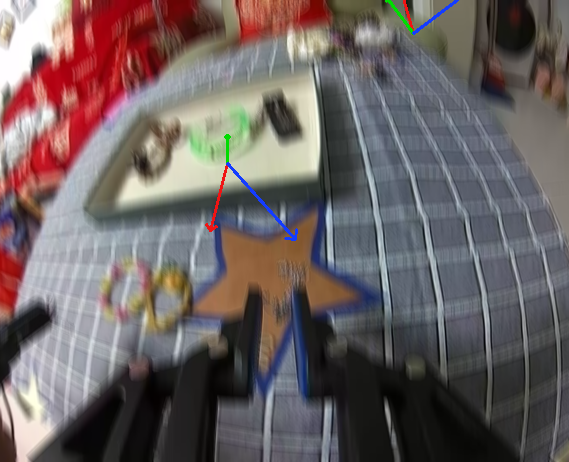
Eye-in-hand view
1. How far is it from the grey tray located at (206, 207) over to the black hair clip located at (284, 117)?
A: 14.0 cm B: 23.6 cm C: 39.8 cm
A: 14.0 cm
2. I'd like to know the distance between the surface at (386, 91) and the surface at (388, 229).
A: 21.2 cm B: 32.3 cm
A: 21.2 cm
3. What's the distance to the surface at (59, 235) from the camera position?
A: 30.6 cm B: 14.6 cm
A: 30.6 cm
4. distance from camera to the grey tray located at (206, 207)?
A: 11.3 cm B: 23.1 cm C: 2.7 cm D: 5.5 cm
B: 23.1 cm
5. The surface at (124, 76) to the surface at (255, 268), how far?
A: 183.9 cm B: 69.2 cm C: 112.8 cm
C: 112.8 cm
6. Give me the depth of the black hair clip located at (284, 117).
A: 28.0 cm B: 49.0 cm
A: 28.0 cm
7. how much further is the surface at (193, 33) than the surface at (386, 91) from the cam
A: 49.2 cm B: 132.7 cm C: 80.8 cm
C: 80.8 cm
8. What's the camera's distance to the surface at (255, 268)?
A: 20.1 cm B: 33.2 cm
A: 20.1 cm
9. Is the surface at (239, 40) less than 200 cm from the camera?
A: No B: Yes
B: Yes
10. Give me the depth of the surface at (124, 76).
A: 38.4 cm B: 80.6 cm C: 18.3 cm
B: 80.6 cm
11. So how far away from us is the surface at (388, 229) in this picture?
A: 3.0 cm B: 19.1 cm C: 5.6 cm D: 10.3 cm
B: 19.1 cm
